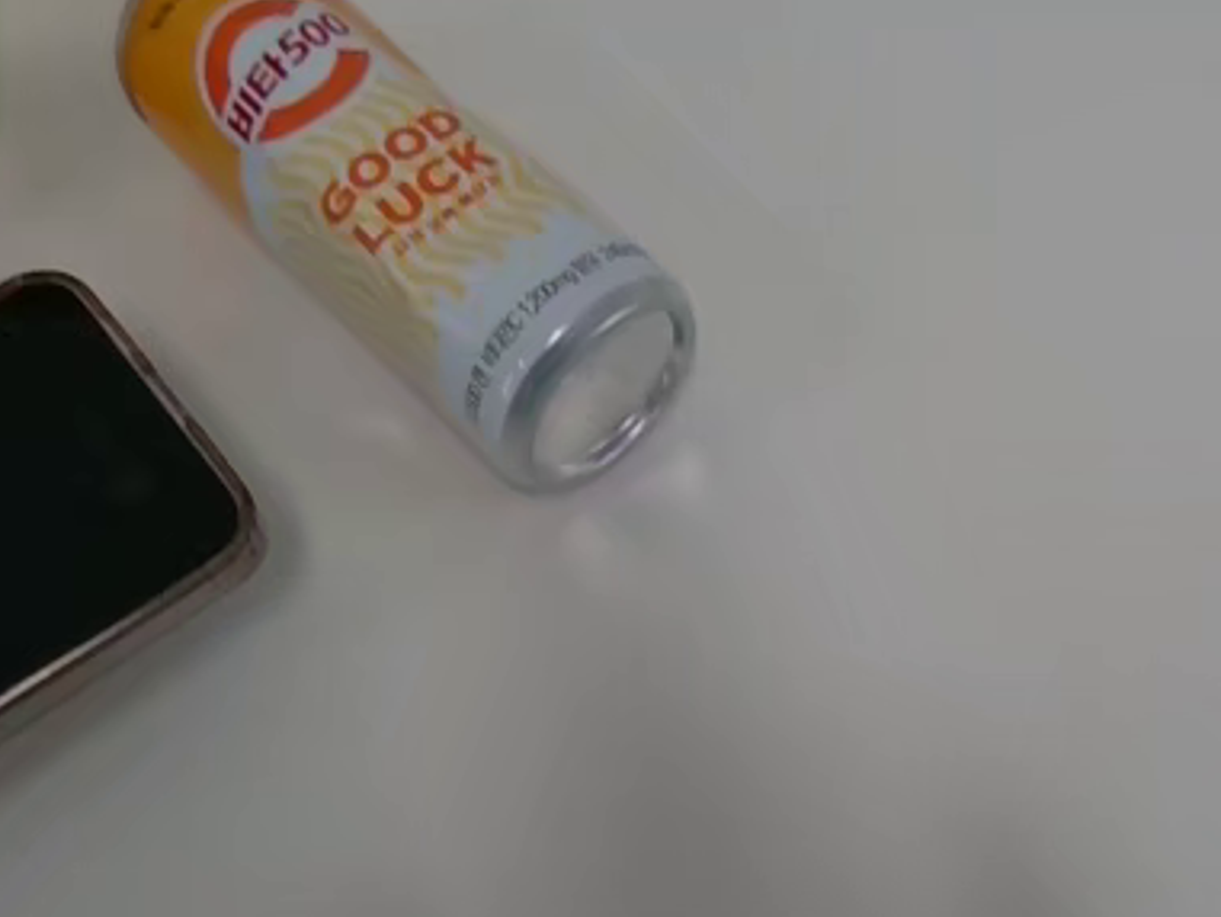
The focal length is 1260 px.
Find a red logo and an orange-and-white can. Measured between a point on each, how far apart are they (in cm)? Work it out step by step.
Red logo: pixel (257, 72), depth: about 24.9 cm
Orange-and-white can: pixel (514, 306), depth: about 23.0 cm
Difference in the image plane: about 7.6 cm
Depth difference = 24.9 - 23.0 = 1.9 cm
Straight-line distance = sqrt(difference in the image plane^2 + depth difference^2) = sqrt(7.6^2 + 1.9^2) = 7.8 cm
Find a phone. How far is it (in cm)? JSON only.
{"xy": [91, 504], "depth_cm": 22.8}
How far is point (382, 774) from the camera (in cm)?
24.9
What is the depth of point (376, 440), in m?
0.277
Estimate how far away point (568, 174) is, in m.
0.307
